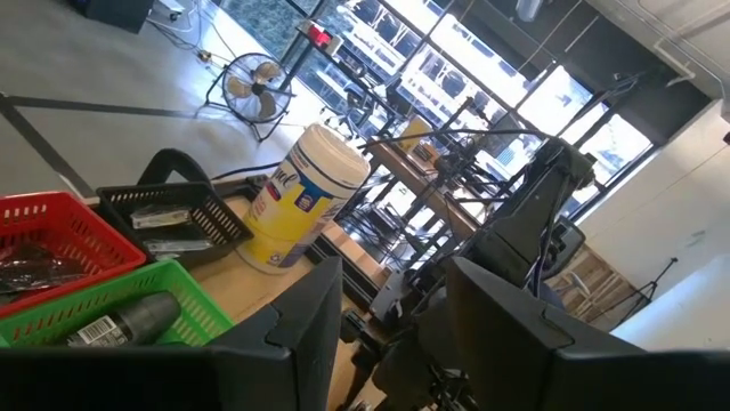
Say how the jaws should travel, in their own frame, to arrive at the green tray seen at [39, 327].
left: 9.8 inches, down: 4.6 inches, forward: 4.9 inches

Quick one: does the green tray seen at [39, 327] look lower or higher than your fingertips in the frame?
lower

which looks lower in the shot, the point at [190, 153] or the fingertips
the fingertips

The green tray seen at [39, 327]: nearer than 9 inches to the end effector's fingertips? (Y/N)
N

